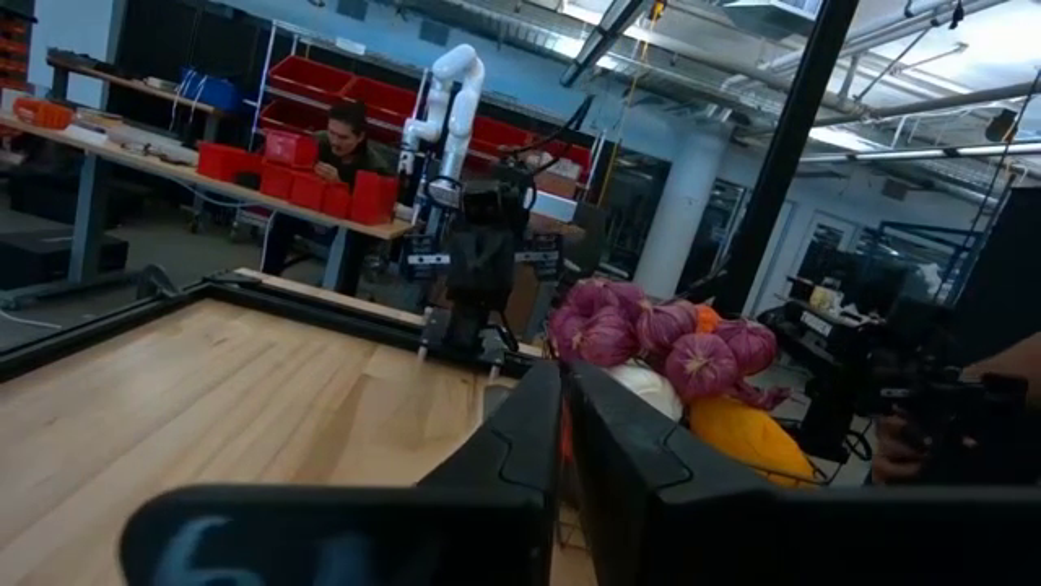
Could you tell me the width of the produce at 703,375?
5.0 cm
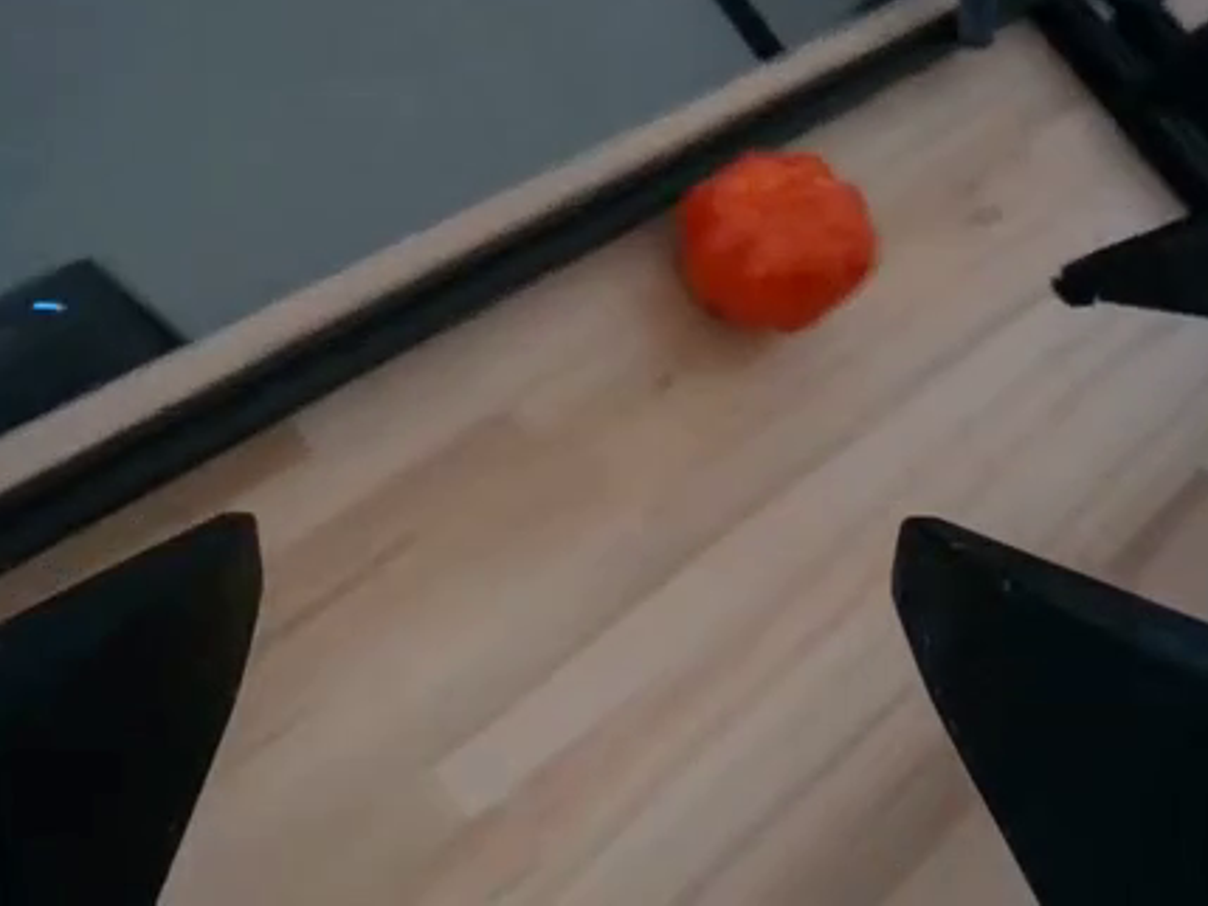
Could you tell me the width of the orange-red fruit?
7.4 cm
